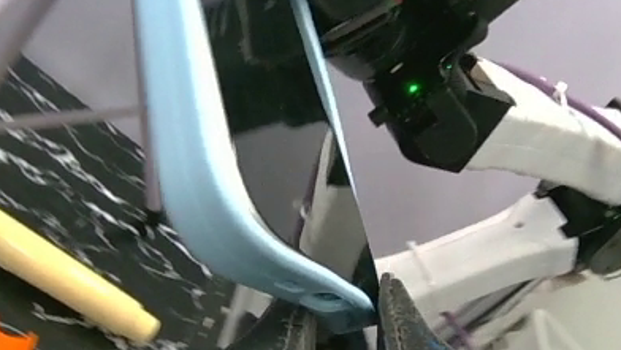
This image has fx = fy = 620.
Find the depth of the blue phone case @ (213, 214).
~8.9 cm
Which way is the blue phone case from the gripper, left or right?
Left
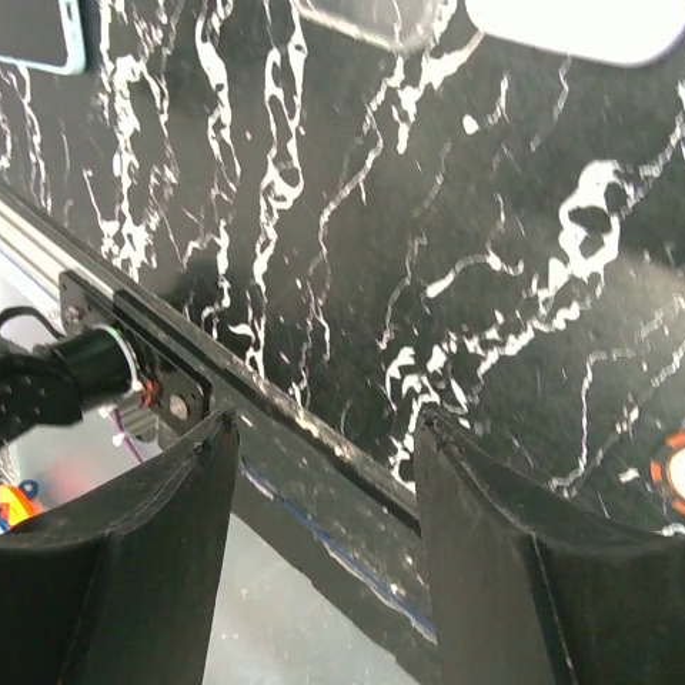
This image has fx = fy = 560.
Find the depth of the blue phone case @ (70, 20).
~35.3 cm
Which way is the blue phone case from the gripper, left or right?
Left
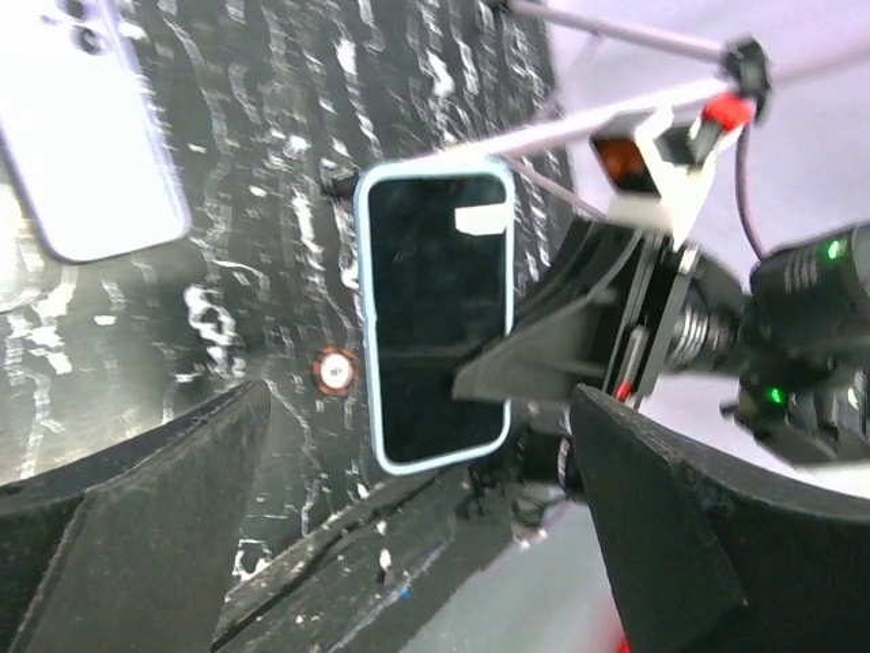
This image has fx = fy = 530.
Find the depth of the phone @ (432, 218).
~24.0 cm
